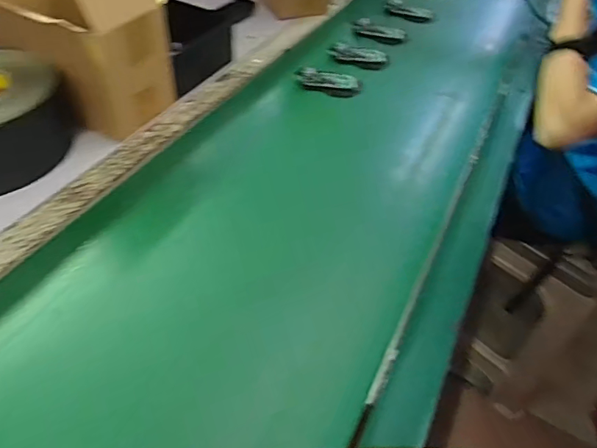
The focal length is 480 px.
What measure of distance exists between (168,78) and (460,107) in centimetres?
52.8

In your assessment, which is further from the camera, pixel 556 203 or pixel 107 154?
pixel 556 203

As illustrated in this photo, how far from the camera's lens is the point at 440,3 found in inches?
49.99

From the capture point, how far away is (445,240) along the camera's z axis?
0.632 metres

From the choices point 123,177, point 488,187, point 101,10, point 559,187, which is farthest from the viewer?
point 559,187

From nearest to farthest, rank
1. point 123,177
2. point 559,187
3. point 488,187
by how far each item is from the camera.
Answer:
1. point 123,177
2. point 488,187
3. point 559,187

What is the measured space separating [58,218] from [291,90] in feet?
1.416

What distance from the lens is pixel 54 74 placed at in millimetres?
599

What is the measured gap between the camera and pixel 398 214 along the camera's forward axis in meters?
0.748

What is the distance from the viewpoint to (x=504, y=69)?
3.496 ft

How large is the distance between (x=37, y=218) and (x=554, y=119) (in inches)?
28.83

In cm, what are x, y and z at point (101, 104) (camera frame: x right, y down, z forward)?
(-27.5, -17.0, 64.5)

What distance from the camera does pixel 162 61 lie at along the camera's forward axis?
0.681 m

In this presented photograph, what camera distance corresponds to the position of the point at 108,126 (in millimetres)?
666

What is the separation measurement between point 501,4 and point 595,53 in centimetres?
36.2

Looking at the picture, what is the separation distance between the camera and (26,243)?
1.773 feet

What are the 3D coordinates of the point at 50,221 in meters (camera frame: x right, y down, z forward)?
(-0.297, -0.005, 0.564)

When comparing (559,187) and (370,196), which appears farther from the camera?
(559,187)

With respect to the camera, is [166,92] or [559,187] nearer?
[166,92]

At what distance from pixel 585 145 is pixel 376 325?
51.7cm

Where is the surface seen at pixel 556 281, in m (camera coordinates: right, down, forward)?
(0.538, 0.113, 1.019)

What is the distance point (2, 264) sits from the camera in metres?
0.517

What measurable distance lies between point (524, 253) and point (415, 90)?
427 millimetres
